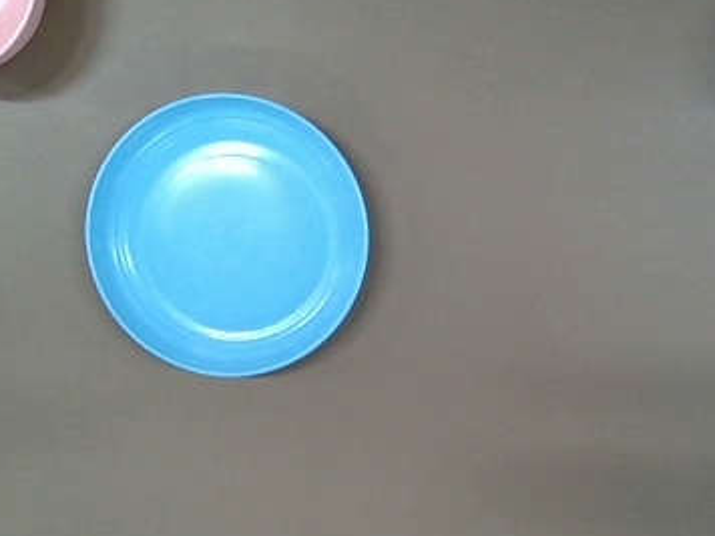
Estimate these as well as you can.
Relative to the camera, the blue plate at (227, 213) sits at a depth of 56.3 cm.
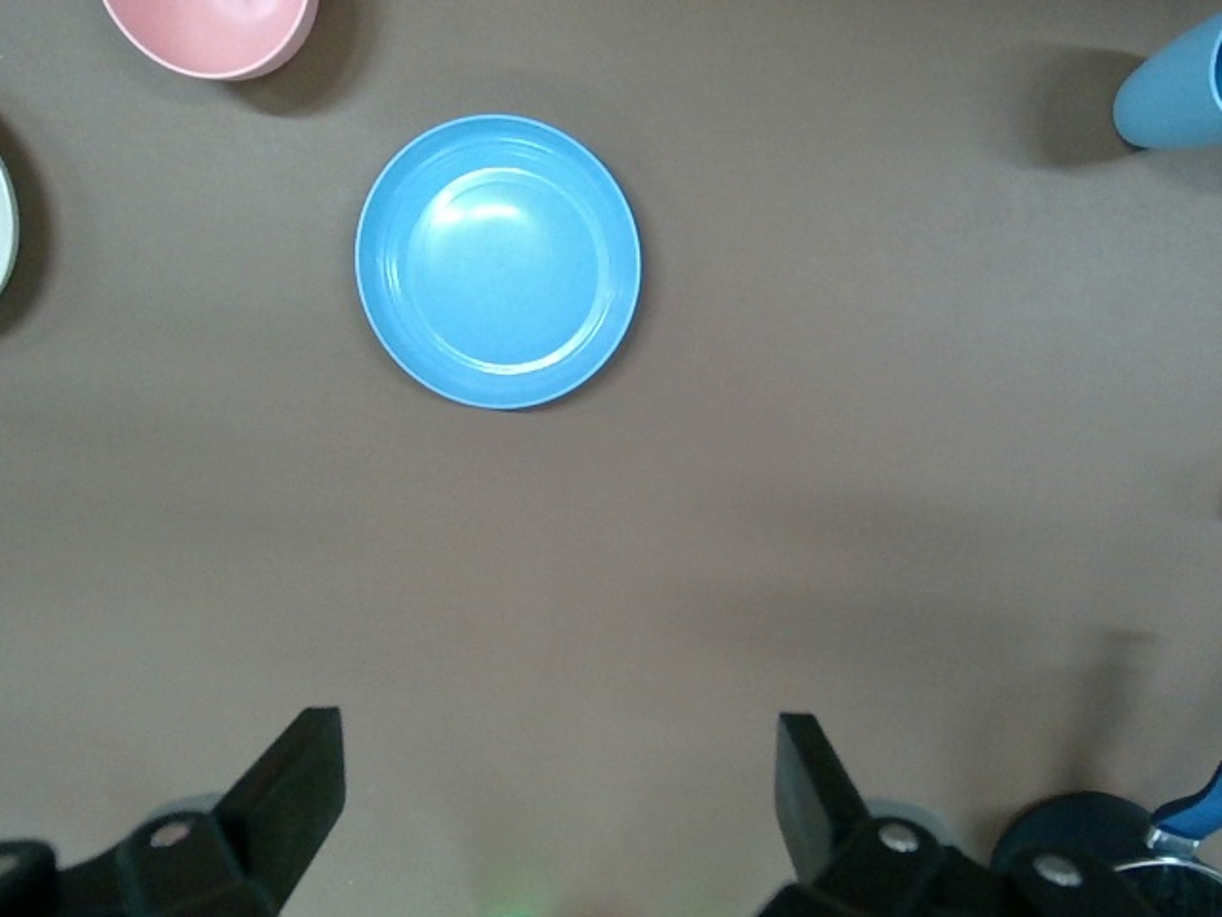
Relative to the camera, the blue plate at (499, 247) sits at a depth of 53.0 cm.
